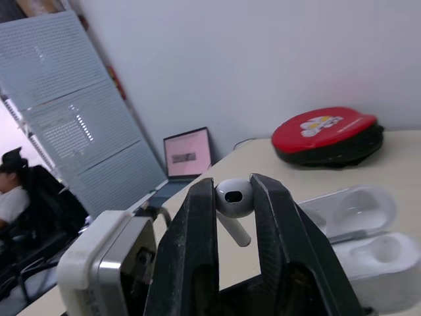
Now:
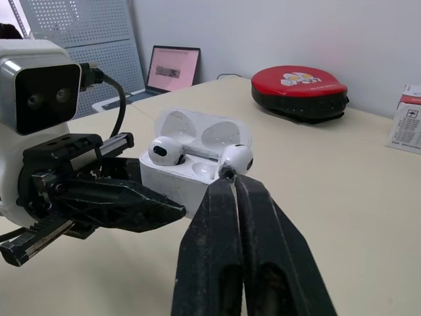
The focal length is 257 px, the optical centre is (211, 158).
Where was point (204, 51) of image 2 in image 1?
[212, 128]
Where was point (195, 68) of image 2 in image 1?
[208, 145]
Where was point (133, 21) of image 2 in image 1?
[139, 124]
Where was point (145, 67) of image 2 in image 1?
[161, 160]
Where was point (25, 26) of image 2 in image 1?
[50, 160]
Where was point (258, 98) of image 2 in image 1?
[286, 158]
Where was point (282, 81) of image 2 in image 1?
[303, 133]
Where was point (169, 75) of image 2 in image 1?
[186, 160]
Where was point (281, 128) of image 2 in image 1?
[325, 180]
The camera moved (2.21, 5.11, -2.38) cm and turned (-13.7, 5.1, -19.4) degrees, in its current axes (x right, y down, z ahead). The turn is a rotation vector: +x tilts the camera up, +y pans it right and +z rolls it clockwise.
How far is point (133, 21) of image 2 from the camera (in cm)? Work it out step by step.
In image 1: (139, 124)
Lens distortion: small
With the camera's turn undone = (139, 124) rotated by (13.7, -5.1, 19.4) degrees = (136, 28)
Shift in y = 28 - 21 = 7 px, too small to triangulate
Estimated depth ≈ 123.3 cm
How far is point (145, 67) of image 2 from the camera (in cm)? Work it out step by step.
In image 1: (161, 160)
Lens distortion: small
With the camera's turn undone = (161, 160) rotated by (13.7, -5.1, 19.4) degrees = (148, 76)
Shift in y = 76 - 67 = 9 px, too small to triangulate
Estimated depth ≈ 134.5 cm
